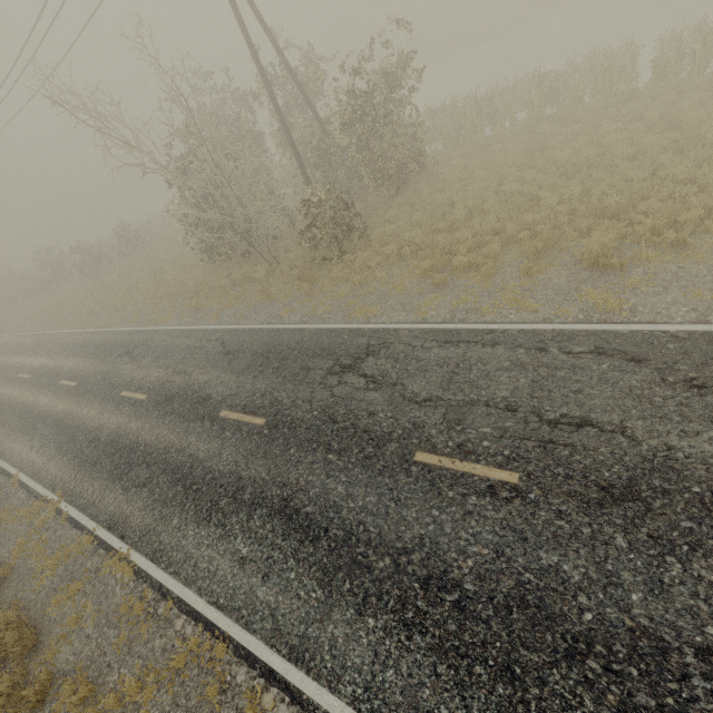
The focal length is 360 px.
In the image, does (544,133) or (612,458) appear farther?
(544,133)

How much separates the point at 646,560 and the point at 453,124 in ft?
67.8

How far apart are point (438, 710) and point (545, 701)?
122 cm

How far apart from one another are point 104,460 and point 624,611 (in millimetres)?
12404

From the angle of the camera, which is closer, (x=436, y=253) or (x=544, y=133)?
(x=436, y=253)

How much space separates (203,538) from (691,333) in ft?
32.7

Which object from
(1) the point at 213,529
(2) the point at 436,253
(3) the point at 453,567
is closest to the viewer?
(3) the point at 453,567

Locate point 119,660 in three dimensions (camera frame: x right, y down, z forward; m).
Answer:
(-4.26, 5.47, 6.42)

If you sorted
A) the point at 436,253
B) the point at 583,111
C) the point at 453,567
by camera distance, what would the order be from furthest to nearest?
the point at 583,111, the point at 436,253, the point at 453,567

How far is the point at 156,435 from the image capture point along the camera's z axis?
34.0 feet

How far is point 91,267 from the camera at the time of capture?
30000mm

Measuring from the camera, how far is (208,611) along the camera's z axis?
245 inches

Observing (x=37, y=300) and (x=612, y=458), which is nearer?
(x=612, y=458)

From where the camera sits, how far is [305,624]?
545cm

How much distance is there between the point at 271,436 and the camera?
845 centimetres

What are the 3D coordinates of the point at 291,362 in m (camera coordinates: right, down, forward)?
(-1.88, 0.18, 10.29)

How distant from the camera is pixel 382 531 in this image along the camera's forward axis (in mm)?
5891

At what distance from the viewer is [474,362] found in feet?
25.2

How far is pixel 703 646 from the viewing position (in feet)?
12.3

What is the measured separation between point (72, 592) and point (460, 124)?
75.8ft

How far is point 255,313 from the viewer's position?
13961 mm

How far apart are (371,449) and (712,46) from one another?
2027cm
